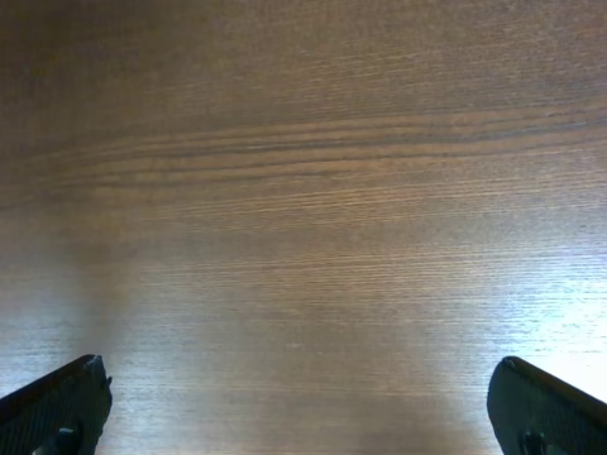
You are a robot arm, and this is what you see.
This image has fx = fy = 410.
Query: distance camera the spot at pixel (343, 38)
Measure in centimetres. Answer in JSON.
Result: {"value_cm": 27.7}
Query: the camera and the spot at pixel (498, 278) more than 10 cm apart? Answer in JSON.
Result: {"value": true}
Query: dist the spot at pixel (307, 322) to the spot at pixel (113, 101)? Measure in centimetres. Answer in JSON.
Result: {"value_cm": 22.7}
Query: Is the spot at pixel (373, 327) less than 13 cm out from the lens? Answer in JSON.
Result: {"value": false}
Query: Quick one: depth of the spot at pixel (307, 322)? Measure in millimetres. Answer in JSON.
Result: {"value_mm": 320}
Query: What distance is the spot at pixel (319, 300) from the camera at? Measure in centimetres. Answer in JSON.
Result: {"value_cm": 31.5}
